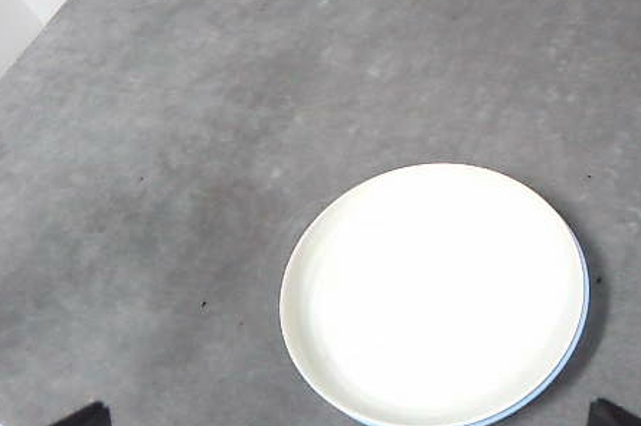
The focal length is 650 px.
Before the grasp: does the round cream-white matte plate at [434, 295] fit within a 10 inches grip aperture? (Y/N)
Y

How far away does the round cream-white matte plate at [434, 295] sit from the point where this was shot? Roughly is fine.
46 centimeters

